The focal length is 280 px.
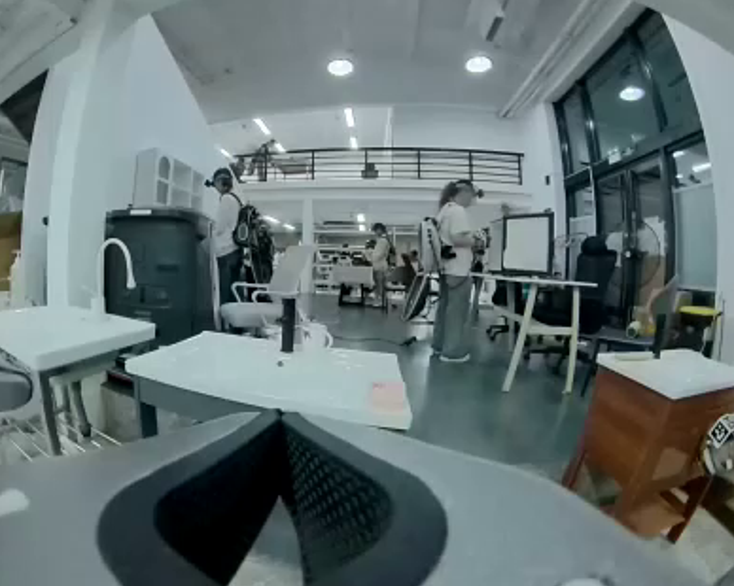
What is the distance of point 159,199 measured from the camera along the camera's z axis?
2173mm

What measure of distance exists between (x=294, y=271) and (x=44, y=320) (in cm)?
135.7

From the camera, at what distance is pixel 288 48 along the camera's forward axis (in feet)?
14.16

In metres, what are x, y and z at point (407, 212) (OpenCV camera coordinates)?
(0.886, -1.661, 5.996)

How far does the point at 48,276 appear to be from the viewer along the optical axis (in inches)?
32.90

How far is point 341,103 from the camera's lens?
18.180 feet

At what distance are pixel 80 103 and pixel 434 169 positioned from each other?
621.2 cm

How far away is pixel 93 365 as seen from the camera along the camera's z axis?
613 millimetres

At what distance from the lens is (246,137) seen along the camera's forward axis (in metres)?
5.92

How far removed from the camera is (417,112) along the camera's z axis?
19.503ft

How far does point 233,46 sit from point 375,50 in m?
2.77

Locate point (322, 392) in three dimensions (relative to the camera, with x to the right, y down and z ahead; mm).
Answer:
(-94, 229, 636)

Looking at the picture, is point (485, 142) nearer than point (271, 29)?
No

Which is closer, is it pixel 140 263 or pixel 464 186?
pixel 140 263

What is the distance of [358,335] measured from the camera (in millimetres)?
3055

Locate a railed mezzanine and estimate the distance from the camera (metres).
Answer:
(396, 161), 6.016 metres

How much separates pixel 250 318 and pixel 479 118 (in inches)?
268.00

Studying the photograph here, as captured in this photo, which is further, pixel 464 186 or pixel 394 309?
pixel 394 309
